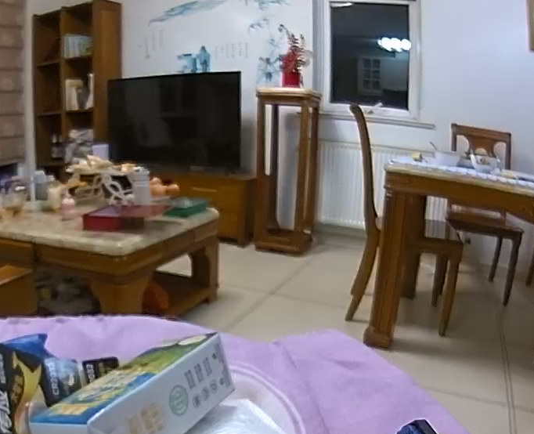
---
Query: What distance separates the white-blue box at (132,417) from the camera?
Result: 18.1 centimetres.
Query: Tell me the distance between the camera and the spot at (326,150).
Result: Estimated at 353.3 centimetres.
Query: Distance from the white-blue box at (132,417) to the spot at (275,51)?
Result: They're about 366.8 centimetres apart.
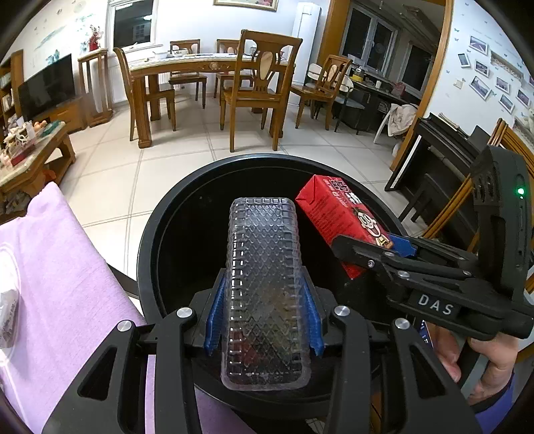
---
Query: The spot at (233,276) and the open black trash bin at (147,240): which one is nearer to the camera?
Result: The spot at (233,276) is in front.
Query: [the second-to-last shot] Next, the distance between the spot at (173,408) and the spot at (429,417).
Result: Estimated: 17.5 centimetres.
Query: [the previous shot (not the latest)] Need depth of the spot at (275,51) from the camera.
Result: Its depth is about 358.5 centimetres.
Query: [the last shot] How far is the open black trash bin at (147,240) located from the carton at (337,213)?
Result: Close to 15.4 centimetres.
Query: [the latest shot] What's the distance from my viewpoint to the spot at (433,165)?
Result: Around 127.4 centimetres.
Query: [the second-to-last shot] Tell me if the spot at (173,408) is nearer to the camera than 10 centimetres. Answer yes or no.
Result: no
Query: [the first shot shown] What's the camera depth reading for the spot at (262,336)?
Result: That's 201.6 centimetres.
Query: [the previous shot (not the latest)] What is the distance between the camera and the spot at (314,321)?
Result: Its depth is about 220.4 centimetres.
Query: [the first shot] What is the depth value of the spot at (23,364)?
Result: The camera is 20.5 centimetres from the spot at (23,364).
